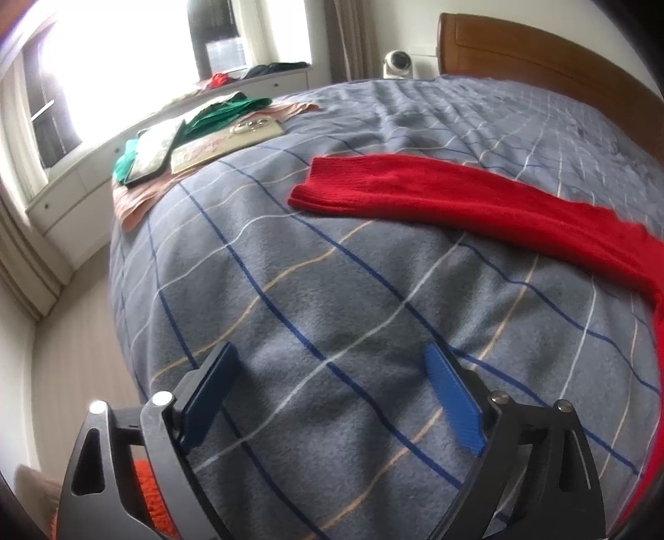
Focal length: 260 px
Tell me the distance from the camera to pixel (220, 311). [meters] Answer in JSON.
=> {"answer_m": 0.115}
distance camera pixel (347, 55)
[meters] Answer in JSON.
=> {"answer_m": 1.486}
Estimate the distance between the camera and pixel (248, 141). [meters] Answer in JSON.
=> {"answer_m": 0.280}
I want the one farther from the camera, pixel (370, 102) or pixel (479, 302). Answer in JSON.
=> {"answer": "pixel (370, 102)"}
